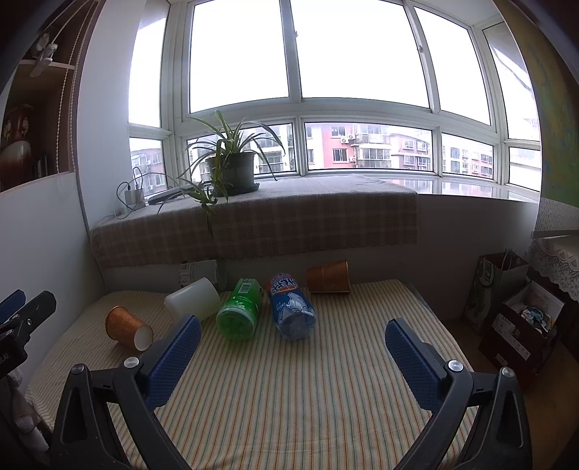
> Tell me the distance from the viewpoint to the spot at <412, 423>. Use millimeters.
It's roughly 179 millimeters from the lens.
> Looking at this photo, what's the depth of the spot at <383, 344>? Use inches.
Estimated at 12.5 inches.
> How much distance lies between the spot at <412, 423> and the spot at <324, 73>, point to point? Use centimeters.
They're about 154.8 centimeters apart.
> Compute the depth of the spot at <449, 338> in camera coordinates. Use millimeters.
Roughly 288 millimeters from the viewpoint.
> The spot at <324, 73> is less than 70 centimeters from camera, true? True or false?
false
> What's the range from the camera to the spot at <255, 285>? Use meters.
Maybe 0.425 meters.
